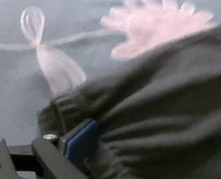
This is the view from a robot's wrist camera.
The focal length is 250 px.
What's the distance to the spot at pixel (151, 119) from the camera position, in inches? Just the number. 6.4
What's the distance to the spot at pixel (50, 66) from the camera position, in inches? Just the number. 9.0
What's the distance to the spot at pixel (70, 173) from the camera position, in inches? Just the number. 3.1
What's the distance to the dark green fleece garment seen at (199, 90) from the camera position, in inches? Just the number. 6.9
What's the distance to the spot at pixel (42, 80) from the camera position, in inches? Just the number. 8.7
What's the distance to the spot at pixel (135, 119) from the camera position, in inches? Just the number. 6.5
